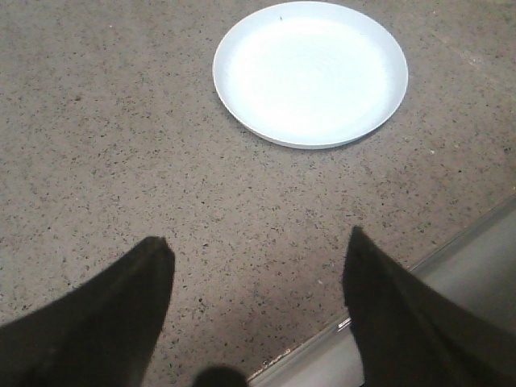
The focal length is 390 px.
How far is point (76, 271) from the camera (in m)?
0.302
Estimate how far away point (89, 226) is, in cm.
32.0
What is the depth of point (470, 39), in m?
0.415
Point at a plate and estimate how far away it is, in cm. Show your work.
Location: (310, 74)
Opposite edges: (213, 74), (407, 74)
Apparent size = 407 - 213 = 194 px
Actual size ≈ 18.2 cm
Distance from the camera = focal length * actual size / apparent size = 390 * 18.2 / 194 = 36.6 cm
